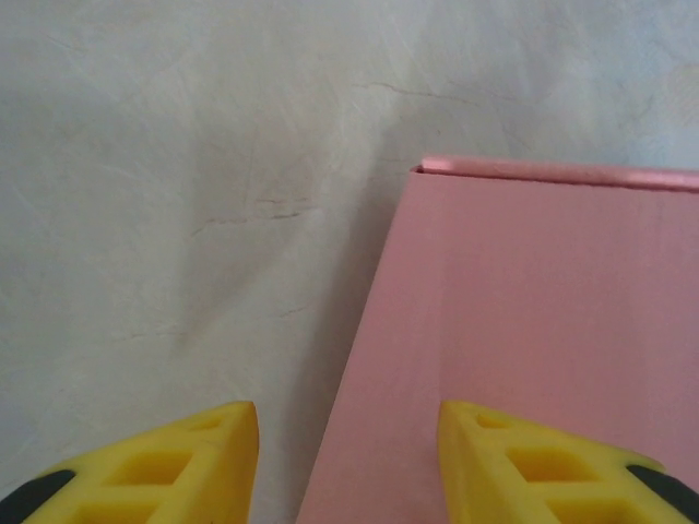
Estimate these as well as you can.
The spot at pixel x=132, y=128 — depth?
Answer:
0.099 meters
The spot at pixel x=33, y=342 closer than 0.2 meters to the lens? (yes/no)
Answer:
yes
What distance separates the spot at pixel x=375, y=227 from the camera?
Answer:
0.144 meters
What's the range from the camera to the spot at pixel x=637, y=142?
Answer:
0.317 meters
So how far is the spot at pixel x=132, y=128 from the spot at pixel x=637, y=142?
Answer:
0.351 meters
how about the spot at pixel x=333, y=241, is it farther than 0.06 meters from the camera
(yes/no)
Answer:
yes
